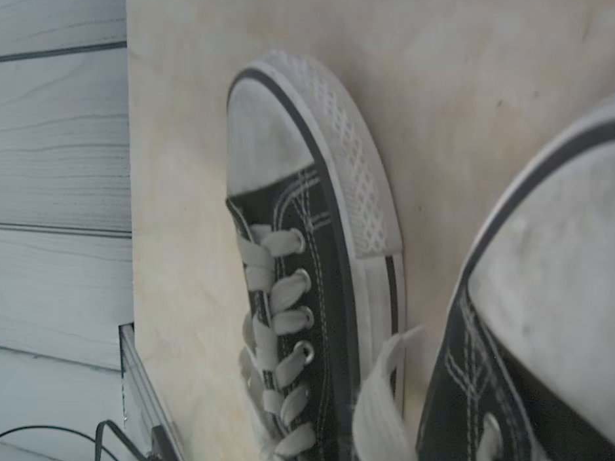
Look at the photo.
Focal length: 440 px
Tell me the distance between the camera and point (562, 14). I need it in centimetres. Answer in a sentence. Its depth is about 10.7 cm.
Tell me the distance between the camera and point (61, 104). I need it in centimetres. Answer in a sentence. Its depth is about 57.6 cm.
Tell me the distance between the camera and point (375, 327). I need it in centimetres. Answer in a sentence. Its depth is about 15.5 cm.
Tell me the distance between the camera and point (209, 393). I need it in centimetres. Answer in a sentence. Its depth is about 40.3 cm.
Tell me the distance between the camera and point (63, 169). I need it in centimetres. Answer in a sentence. Its depth is about 60.4 cm.
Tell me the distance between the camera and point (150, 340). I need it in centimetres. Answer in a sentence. Its depth is about 59.4 cm.
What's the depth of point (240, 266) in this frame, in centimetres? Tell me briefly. Close to 32.2 cm.
